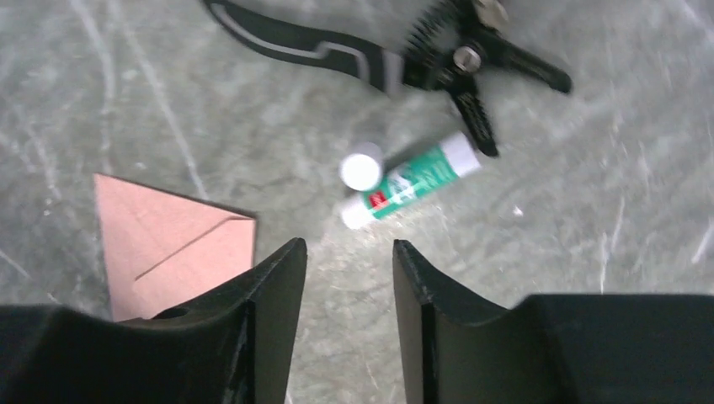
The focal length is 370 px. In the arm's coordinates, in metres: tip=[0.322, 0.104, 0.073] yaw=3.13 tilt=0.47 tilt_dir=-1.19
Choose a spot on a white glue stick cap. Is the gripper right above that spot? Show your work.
White glue stick cap: pixel (363, 164)
Going straight down, the gripper lands at: (369, 200)
Error right in the picture ~ -0.003 m
Error up in the picture ~ 0.020 m
Picture right, in the arm's axes = (cos(yaw), sin(yaw)) = (cos(3.13), sin(3.13)) = (-1.000, 0.012)
Picture up, in the arm's axes = (-sin(yaw), cos(yaw)) = (-0.012, -1.000)
Move = error right * picture right + error up * picture up = -0.003 * (-1.000, 0.012) + 0.020 * (-0.012, -1.000) = (0.003, -0.020) m
Target = tip + move = (0.322, 0.104) + (0.003, -0.020) = (0.325, 0.084) m
Distance to move = sqrt(0.003**2 + (-0.020)**2) = 0.02022 m
Lined up (within 0.02 m)? 0.02022 >= 0.02, so no
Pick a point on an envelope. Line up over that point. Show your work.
Envelope: pixel (179, 241)
Going straight down, the gripper lands at: (369, 200)
Error right in the picture ~ -0.130 m
Error up in the picture ~ -0.048 m
Picture right, in the arm's axes = (cos(yaw), sin(yaw)) = (cos(3.13), sin(3.13)) = (-1.000, 0.012)
Picture up, in the arm's axes = (-sin(yaw), cos(yaw)) = (-0.012, -1.000)
Move = error right * picture right + error up * picture up = -0.130 * (-1.000, 0.012) + (-0.048) * (-0.012, -1.000) = (0.131, 0.046) m
Target = tip + move = (0.322, 0.104) + (0.131, 0.046) = (0.453, 0.150) m
Distance to move = sqrt(0.131**2 + 0.046**2) = 0.139 m
Lined up to begin with (within 0.02 m)? 0.139 >= 0.02, so no
